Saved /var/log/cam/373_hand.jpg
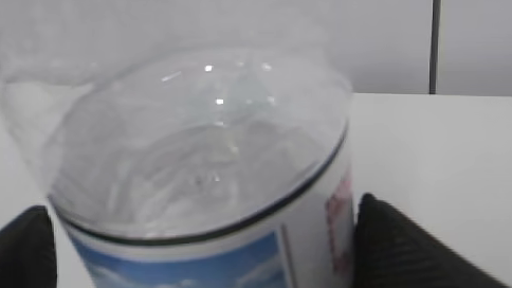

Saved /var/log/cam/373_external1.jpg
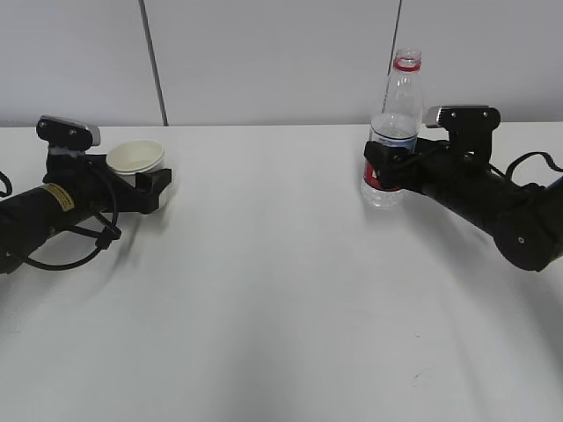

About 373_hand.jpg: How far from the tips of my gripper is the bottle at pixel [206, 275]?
~3.5 cm
